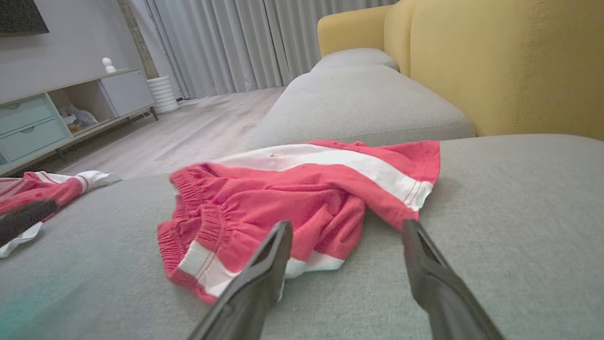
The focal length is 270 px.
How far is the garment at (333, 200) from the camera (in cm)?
25.4
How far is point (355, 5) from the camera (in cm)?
305.4
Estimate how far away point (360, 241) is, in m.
0.240
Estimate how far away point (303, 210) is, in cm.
22.7
